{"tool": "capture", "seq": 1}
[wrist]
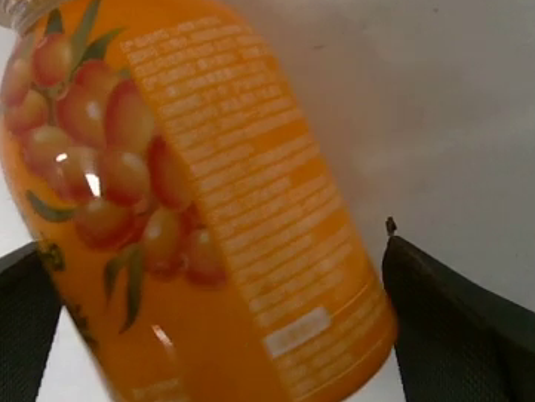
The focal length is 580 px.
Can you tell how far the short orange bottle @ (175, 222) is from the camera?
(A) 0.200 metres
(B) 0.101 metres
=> B
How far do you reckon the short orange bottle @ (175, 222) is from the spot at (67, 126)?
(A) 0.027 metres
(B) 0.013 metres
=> A
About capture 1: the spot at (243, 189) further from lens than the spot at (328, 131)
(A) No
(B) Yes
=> A
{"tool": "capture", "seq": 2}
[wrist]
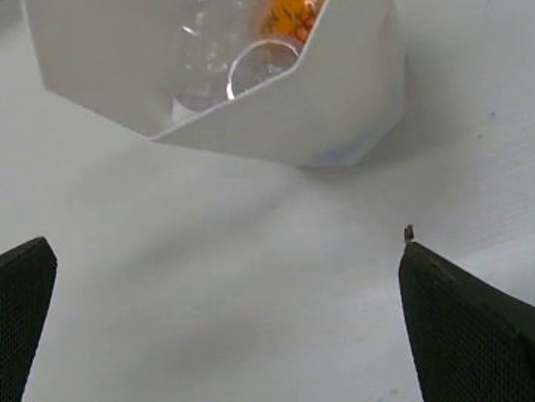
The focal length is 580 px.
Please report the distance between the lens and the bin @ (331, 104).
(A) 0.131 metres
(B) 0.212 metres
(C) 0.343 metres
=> C
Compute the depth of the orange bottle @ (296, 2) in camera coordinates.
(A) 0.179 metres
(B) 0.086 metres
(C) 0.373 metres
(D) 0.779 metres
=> C
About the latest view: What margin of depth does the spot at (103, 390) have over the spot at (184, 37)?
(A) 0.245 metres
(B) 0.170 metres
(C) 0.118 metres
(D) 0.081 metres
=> B
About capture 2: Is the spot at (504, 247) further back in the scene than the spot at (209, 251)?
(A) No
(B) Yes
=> A
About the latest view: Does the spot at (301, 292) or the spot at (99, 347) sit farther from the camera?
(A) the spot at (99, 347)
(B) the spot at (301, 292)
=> A
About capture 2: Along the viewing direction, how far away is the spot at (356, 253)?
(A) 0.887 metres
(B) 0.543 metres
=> B
